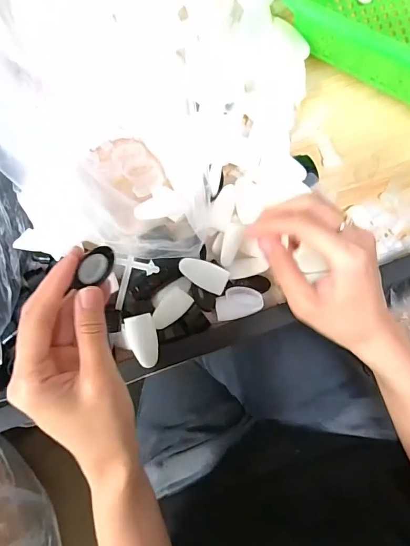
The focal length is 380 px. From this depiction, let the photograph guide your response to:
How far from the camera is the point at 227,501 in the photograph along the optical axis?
1.390 ft

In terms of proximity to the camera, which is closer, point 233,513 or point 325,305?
point 325,305

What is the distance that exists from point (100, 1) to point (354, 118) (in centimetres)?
27.0

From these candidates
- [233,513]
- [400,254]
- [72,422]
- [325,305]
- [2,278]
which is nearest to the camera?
[72,422]

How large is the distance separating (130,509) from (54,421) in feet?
0.292

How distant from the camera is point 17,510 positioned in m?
0.548

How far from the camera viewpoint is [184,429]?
0.444 metres

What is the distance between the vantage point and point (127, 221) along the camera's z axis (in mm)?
359

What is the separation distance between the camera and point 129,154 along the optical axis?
383 mm

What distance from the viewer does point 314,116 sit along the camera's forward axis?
1.273ft

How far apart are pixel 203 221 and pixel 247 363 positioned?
6.77 inches

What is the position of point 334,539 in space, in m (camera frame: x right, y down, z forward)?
(0.140, 0.289, 0.413)

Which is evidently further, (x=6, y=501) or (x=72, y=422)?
(x=6, y=501)

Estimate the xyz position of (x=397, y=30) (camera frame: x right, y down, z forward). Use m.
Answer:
(0.208, -0.262, 0.414)

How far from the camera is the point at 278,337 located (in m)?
0.411

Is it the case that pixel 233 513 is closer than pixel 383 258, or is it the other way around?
pixel 383 258

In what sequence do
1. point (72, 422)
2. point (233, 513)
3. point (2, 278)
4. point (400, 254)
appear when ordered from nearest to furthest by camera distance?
point (72, 422), point (2, 278), point (400, 254), point (233, 513)

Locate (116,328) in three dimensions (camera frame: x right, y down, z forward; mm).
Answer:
(-78, 49, 341)

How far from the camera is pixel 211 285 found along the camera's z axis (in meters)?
0.351

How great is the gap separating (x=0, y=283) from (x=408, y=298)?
46.2 cm

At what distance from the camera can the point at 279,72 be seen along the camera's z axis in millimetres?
377

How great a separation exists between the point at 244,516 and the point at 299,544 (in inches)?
2.49

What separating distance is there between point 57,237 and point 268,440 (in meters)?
0.324
